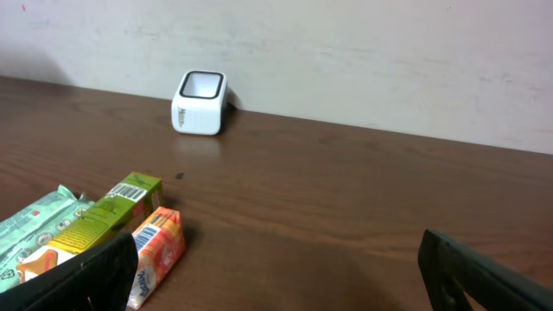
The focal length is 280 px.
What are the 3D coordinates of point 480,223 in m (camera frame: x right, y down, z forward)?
(0.267, 0.089, 0.359)

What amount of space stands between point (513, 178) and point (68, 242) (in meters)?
0.607

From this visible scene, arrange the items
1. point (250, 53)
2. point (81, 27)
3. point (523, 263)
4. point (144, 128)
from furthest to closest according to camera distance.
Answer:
point (81, 27), point (250, 53), point (144, 128), point (523, 263)

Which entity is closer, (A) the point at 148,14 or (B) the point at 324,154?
(B) the point at 324,154

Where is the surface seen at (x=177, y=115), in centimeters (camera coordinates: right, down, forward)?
(-16.8, -6.8, 48.9)

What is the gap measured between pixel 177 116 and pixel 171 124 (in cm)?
5.6

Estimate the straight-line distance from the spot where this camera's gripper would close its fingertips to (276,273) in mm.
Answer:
198

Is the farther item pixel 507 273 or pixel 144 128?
pixel 144 128

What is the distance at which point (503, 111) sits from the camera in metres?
0.526

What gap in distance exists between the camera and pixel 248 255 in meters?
0.292

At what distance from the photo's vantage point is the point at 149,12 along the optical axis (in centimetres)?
56.3

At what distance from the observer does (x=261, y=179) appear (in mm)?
408

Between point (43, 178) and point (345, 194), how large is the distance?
41.0cm

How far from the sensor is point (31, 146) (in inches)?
17.21

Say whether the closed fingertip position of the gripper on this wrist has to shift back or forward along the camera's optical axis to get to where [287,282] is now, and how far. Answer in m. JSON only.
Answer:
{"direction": "forward", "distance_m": 0.173}

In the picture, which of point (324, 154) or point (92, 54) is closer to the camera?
point (324, 154)

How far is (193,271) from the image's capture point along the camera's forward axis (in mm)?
270

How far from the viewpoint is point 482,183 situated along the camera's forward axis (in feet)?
1.438

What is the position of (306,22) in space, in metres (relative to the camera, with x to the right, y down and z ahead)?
(0.060, -0.245, 0.517)

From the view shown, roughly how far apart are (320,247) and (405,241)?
10.3 cm

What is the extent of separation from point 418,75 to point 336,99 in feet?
0.515

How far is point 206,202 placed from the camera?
1.167 ft

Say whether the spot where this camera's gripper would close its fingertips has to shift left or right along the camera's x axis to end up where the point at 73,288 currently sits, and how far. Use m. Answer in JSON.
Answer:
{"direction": "left", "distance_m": 0.046}

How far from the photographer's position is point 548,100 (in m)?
0.504

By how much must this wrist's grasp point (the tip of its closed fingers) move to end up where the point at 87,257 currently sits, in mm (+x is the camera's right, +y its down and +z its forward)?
(-48, -8, -23)

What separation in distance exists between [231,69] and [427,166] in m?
0.418

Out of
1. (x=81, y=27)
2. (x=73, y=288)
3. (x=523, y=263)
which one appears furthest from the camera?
(x=81, y=27)
